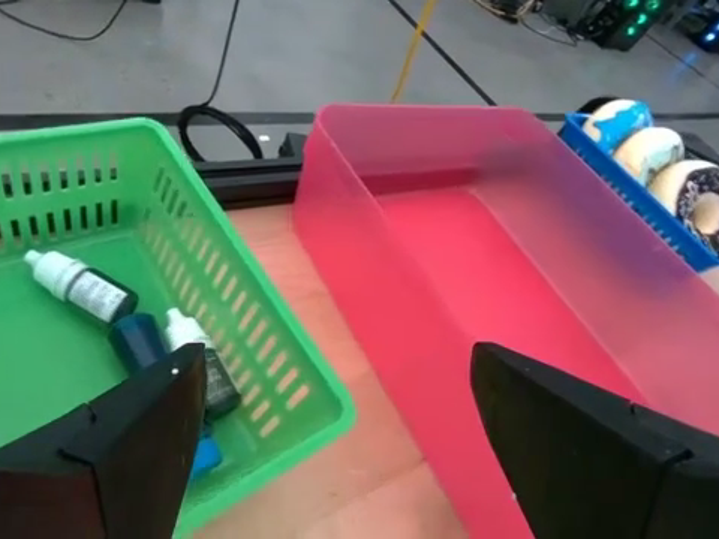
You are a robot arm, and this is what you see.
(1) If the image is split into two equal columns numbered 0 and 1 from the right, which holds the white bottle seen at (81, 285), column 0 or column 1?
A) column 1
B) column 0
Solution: A
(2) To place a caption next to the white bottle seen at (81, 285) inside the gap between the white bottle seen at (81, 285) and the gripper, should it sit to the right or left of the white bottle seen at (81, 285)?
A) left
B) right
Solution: B
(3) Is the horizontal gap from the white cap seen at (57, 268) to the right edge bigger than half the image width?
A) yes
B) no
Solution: A
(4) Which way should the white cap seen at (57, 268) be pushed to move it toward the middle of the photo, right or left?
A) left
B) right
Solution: B
